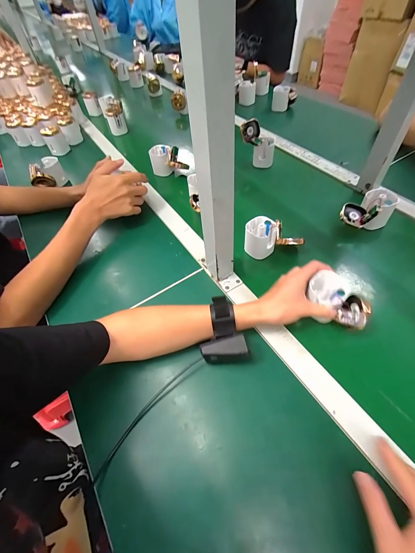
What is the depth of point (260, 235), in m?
0.487
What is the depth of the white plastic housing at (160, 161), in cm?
73.5
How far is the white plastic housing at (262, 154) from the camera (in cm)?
70.5
